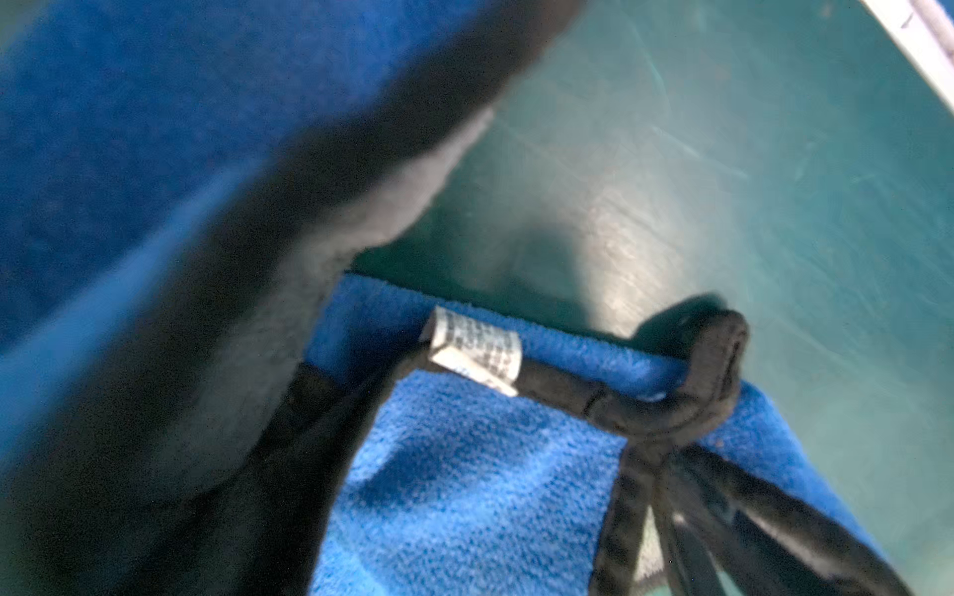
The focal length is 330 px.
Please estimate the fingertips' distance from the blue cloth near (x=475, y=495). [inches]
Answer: 0.3
